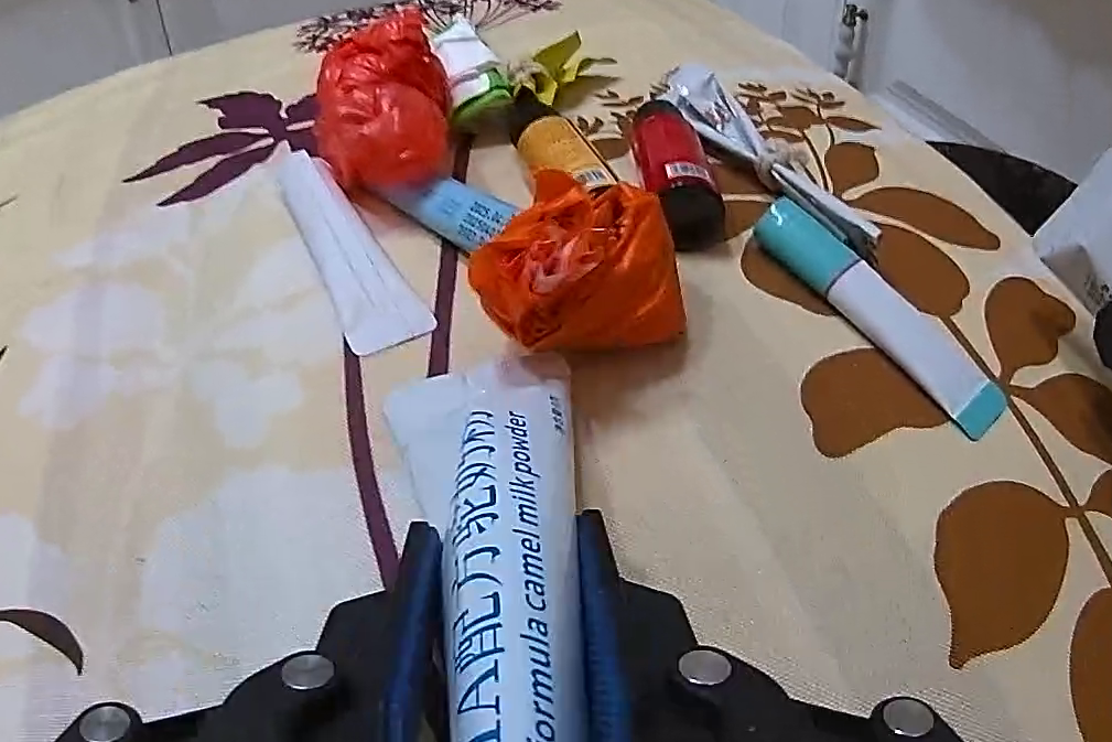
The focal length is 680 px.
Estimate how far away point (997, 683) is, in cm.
10.0
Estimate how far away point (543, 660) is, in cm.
8.7
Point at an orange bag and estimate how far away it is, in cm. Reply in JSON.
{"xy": [582, 273], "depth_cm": 14.2}
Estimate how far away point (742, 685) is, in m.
0.07
